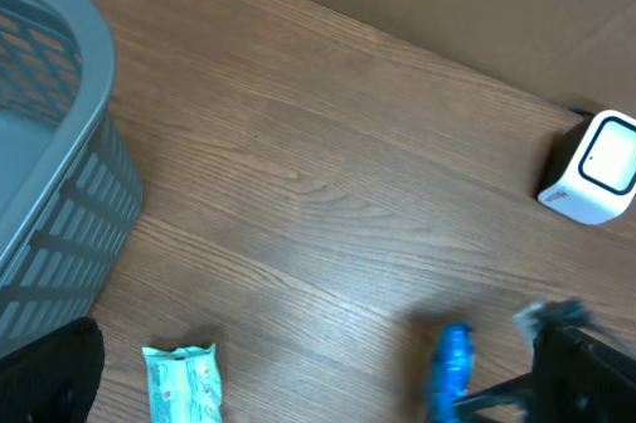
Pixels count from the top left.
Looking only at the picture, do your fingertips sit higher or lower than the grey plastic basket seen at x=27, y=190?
lower
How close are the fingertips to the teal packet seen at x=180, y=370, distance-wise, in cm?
about 37.1 centimetres
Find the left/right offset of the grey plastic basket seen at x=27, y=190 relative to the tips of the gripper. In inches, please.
5.9 inches to the left
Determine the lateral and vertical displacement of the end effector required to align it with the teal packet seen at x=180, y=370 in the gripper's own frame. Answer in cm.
13.5 centimetres to the left, 26.5 centimetres down
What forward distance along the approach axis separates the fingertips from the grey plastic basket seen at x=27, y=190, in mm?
about 122 millimetres
